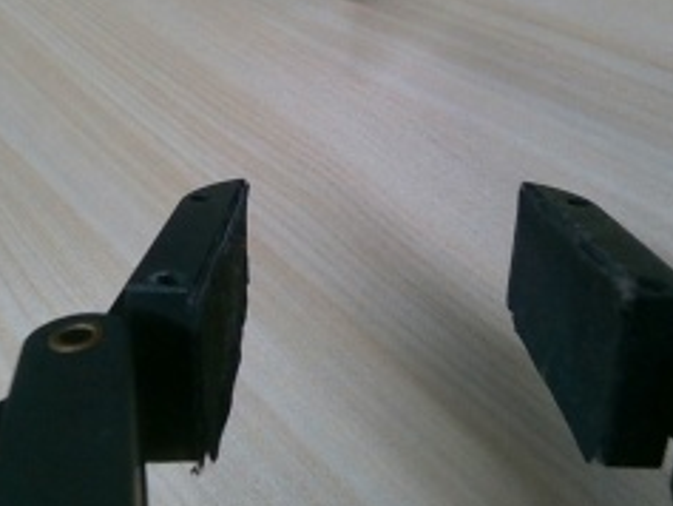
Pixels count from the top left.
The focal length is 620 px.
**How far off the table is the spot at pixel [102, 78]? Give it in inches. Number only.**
0.0

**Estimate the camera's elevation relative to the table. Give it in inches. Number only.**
5.5

